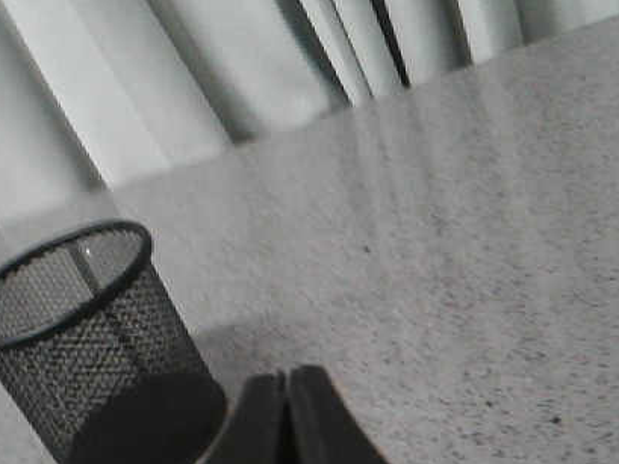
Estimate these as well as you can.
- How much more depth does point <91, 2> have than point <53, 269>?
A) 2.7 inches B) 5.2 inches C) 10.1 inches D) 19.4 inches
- C
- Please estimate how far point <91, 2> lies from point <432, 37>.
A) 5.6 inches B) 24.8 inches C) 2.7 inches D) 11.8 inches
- D
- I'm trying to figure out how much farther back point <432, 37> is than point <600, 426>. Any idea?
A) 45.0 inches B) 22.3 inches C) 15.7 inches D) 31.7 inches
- C
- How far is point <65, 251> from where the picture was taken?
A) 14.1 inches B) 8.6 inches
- A
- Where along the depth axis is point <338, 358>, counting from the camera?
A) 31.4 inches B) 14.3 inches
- B
